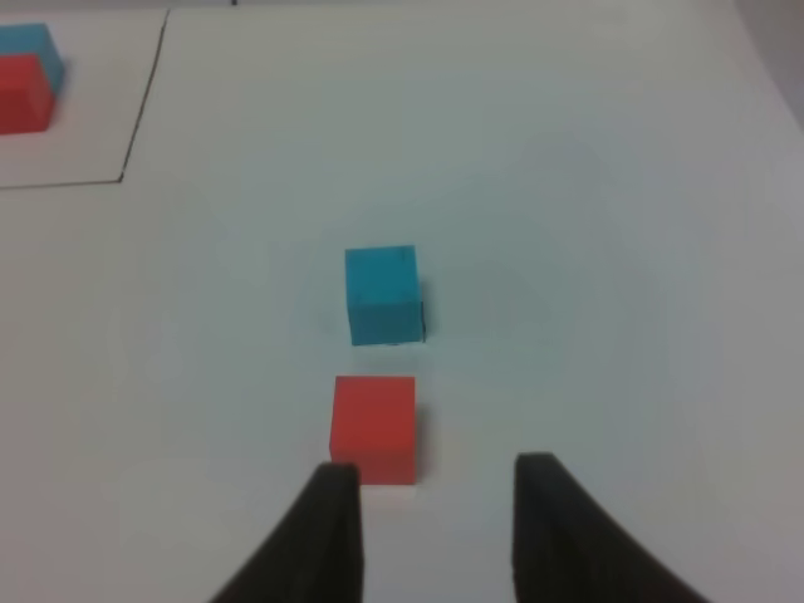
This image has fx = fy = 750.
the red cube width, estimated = 4 cm
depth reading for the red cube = 37 cm
